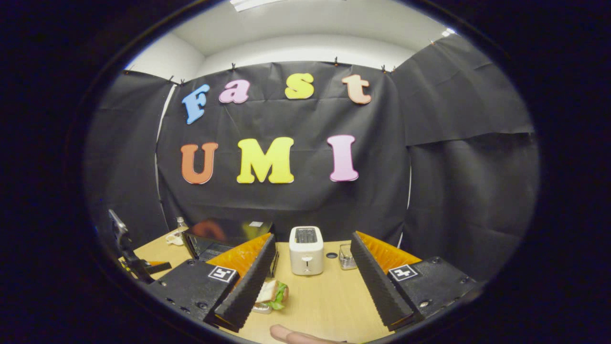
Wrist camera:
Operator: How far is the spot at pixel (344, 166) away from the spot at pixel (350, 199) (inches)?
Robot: 8.8 in.
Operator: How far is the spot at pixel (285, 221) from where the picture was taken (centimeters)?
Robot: 87.3 cm.
